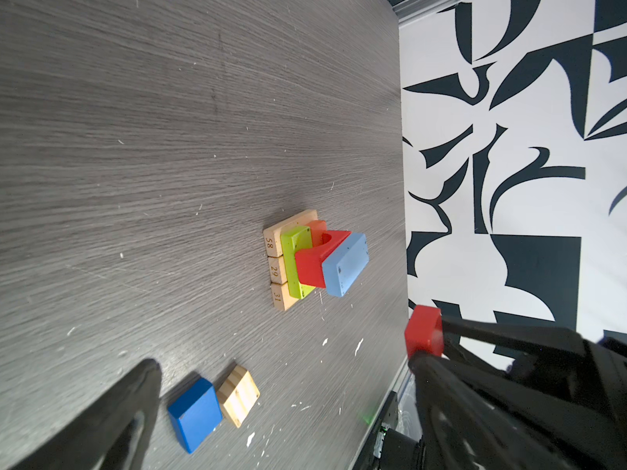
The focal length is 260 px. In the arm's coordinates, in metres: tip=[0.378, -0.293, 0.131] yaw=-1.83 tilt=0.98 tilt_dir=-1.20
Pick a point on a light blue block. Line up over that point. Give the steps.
Light blue block: pixel (344, 265)
Going straight down, the gripper lands at: (143, 316)
Gap right in the image ~ 0.127 m
Gap up in the image ~ 0.024 m
Image right, in the arm's axes = (cos(yaw), sin(yaw)) = (cos(-1.83), sin(-1.83)) = (-0.256, -0.967)
Image up, in the arm's axes = (-sin(yaw), cos(yaw)) = (0.967, -0.256)
Move = gap right * image right + gap up * image up = 0.127 * (-0.256, -0.967) + 0.024 * (0.967, -0.256) = (-0.009, -0.129) m
Goal = tip + move = (0.378, -0.293) + (-0.009, -0.129) = (0.369, -0.422) m
Length of the move = sqrt((-0.009)**2 + (-0.129)**2) = 0.129 m
Lined up before the move (within 0.02 m)? 0.129 >= 0.02, so no
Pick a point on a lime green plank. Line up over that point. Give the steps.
Lime green plank: pixel (297, 239)
Going straight down, the gripper lands at: (143, 316)
Gap right in the image ~ 0.123 m
Gap up in the image ~ 0.045 m
Image right, in the arm's axes = (cos(yaw), sin(yaw)) = (cos(-1.83), sin(-1.83)) = (-0.256, -0.967)
Image up, in the arm's axes = (-sin(yaw), cos(yaw)) = (0.967, -0.256)
Move = gap right * image right + gap up * image up = 0.123 * (-0.256, -0.967) + 0.045 * (0.967, -0.256) = (0.012, -0.130) m
Goal = tip + move = (0.378, -0.293) + (0.012, -0.130) = (0.390, -0.423) m
Length of the move = sqrt(0.012**2 + (-0.130)**2) = 0.131 m
Lined up before the move (within 0.02 m)? 0.131 >= 0.02, so no
